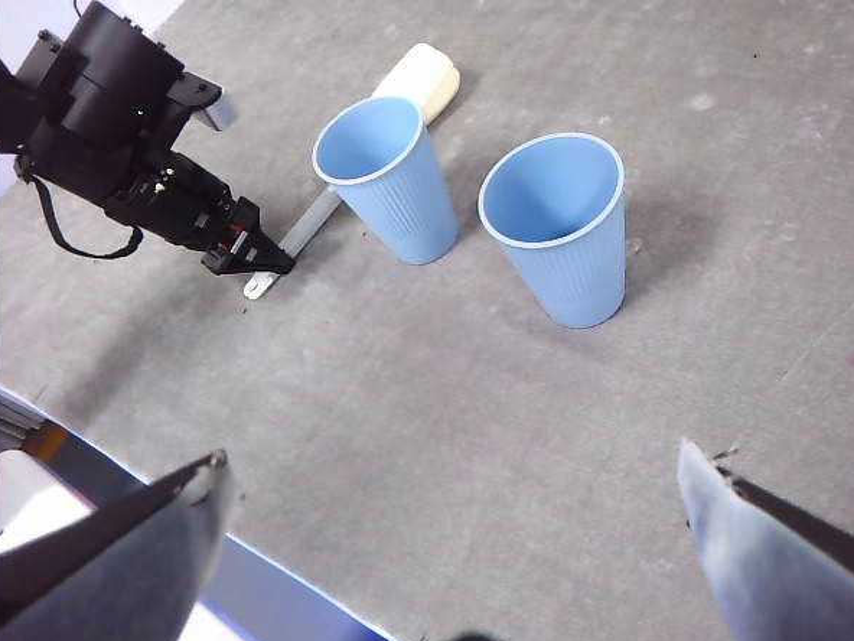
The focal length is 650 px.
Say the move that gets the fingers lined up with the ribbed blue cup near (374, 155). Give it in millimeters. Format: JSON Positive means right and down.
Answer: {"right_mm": -65, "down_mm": -29}
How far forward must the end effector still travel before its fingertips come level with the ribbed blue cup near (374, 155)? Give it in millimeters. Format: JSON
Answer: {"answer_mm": 384}
